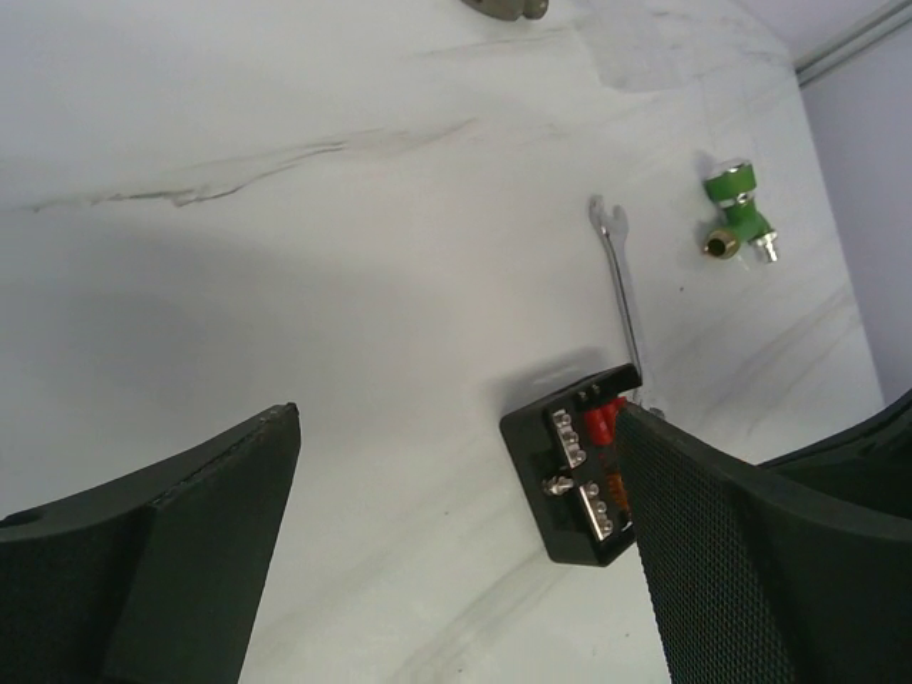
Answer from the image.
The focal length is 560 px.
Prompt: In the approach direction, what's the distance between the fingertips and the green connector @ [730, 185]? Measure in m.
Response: 0.332

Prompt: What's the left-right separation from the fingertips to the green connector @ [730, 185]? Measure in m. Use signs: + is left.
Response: -0.245

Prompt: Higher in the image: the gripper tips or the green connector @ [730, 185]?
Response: The green connector @ [730, 185]

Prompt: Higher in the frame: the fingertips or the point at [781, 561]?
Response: The fingertips

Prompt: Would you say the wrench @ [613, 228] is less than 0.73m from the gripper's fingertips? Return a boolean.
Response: True

